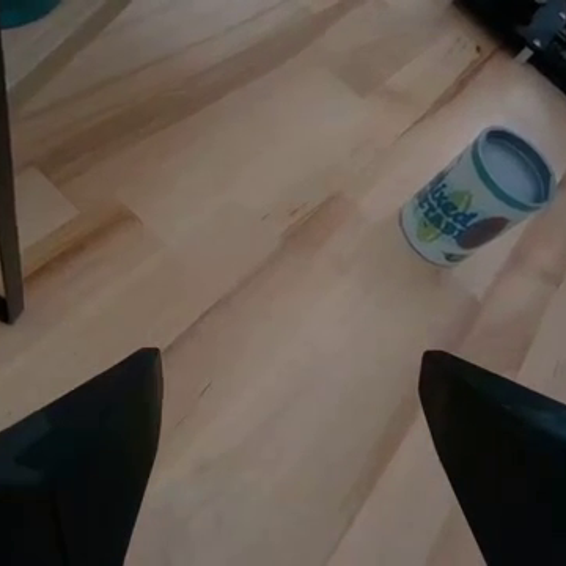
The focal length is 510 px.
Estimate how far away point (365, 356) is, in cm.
32.9
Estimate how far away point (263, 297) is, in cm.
32.0
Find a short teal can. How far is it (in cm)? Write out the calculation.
Location: (492, 187)
Edge pixels: (447, 169), (504, 230)
Size in pixels = √((504 − 447)² + (230 − 169)²) = 83 px
True size ≈ 5.6 cm
Depth = focal length × true size ÷ size in pixels = 510 × 5.6 ÷ 83 = 34.4 cm
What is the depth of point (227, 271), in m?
0.32
